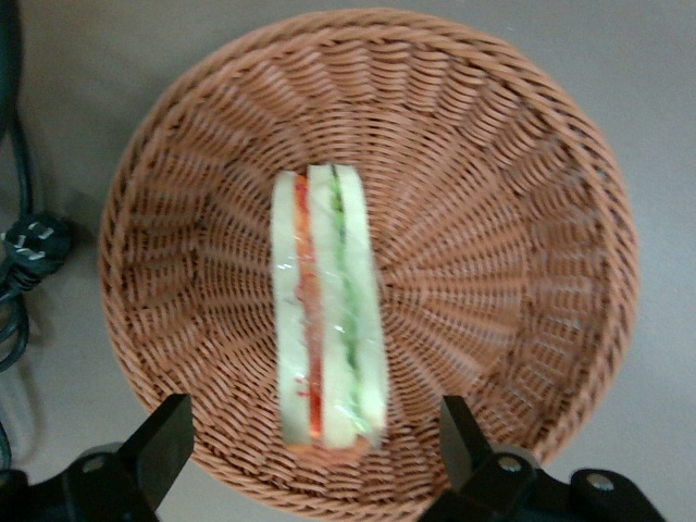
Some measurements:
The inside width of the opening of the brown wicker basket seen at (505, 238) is 274 millimetres.
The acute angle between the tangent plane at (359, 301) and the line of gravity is 42°.
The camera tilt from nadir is 13°.
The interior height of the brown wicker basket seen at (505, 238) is 44 millimetres.
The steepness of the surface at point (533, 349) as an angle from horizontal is 56°.
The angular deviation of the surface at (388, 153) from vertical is 88°.
